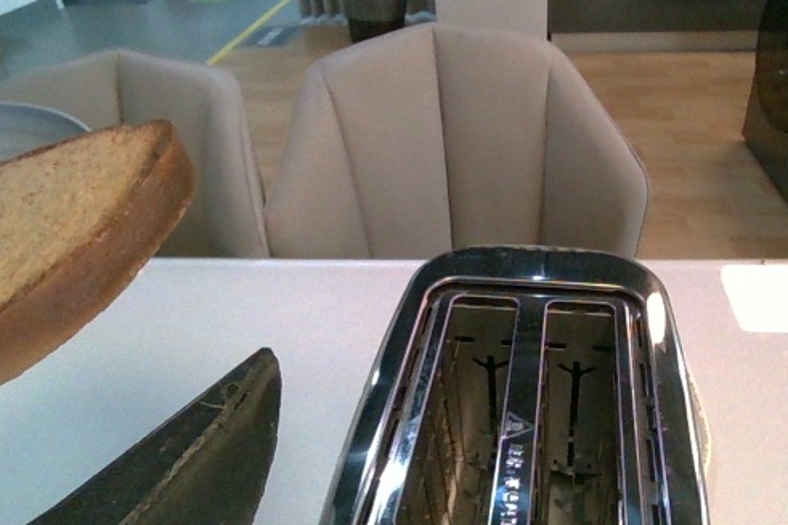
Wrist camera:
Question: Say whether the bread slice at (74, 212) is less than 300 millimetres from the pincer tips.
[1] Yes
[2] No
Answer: 1

